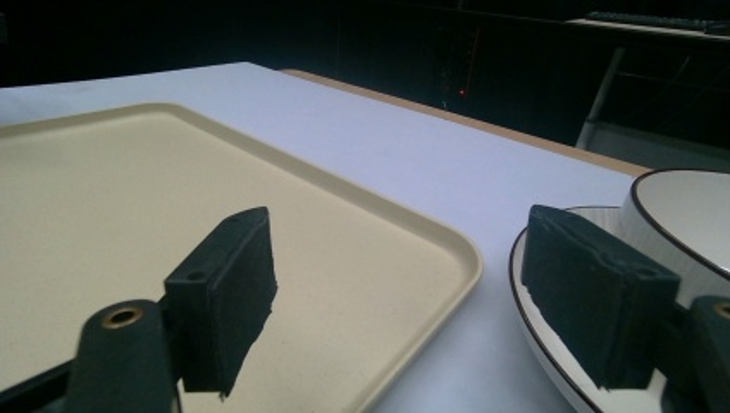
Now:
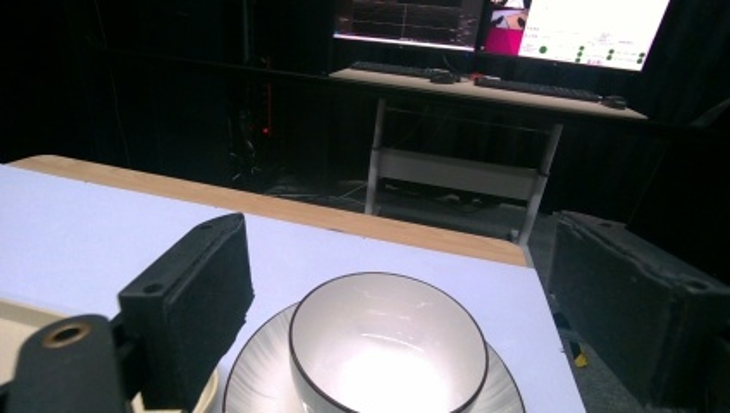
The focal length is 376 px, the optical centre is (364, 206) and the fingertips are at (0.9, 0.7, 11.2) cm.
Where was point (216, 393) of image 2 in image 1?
[481, 277]
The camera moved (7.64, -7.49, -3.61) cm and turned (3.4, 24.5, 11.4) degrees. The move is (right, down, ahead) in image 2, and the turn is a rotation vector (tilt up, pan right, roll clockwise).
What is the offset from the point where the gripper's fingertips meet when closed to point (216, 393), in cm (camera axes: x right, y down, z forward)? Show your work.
In image 1: (481, 277)
Lens distortion: small
Without the rotation = (481, 277) rotated by (-3.4, -24.5, -11.4) degrees = (331, 289)
Parallax in x = 331 - 216 = 115 px
Pixels from centre = 331 - 364 = -33 px
Depth = (focal length * move right - pixels from centre * move ahead) / parallax = (376 * 7.64 - (-33) * (-3.61)) / 115 = (2872.64 - 119.13) / 115 = 2753.51 / 115 = 23.9 cm
Right of the camera = (x - centre x) * depth / focal length = (216 - 364) * 23.9 / 376 = -9.4 cm
Down from the camera = (y - centre y) * depth / focal length = (393 - 206) * 23.9 / 376 = 11.9 cm
Offset = (right, down, depth) - fingertips = (-9.4, 11.9, 23.9) - (0.9, 0.7, 11.2) = (-10.3, 11.2, 12.7) cm
If I closed now, would that point be between the fingertips? no
